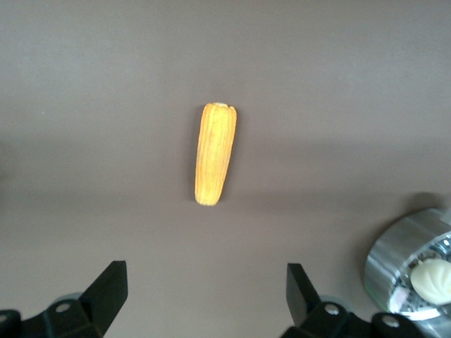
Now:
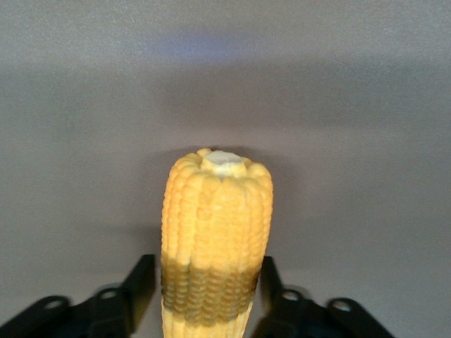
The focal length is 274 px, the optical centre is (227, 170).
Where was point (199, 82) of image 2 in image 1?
[214, 81]
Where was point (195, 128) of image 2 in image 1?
[211, 97]
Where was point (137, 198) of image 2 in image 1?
[188, 123]
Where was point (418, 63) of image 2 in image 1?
[283, 79]
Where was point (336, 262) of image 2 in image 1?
[263, 154]
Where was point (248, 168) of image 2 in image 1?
[229, 106]
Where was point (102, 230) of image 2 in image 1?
[173, 136]
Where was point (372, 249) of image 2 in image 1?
[276, 148]
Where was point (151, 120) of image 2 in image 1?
[196, 93]
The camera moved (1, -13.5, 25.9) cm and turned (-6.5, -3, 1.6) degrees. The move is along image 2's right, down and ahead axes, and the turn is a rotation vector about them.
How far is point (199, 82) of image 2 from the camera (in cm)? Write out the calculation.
In image 1: (214, 81)
Lens distortion: small
Corrected for the turn = (214, 81) rotated by (6.5, 3, -1.6) degrees = (225, 46)
Disparity in y = 46 − 82 = -36 px
Pixels from centre = 46 − 170 = -124 px
Depth = (focal length × move down − pixels from centre × move ahead) / disparity = (274 × (-13.5) − (-124) × 25.9) / (-36) = (-3699 − (-3211.6)) / (-36) = -487.4 / (-36) = 13.5 cm
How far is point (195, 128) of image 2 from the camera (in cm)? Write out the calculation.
In image 1: (211, 97)
Lens distortion: small
Corrected for the turn = (211, 97) rotated by (6.5, 3, -1.6) degrees = (222, 63)
Disparity in y = 63 − 128 = -65 px
Pixels from centre = 63 − 170 = -107 px
Depth = (focal length × move down − pixels from centre × move ahead) / disparity = (274 × (-13.5) − (-107) × 25.9) / (-65) = (-3699 − (-2771.3)) / (-65) = -927.7 / (-65) = 14.3 cm
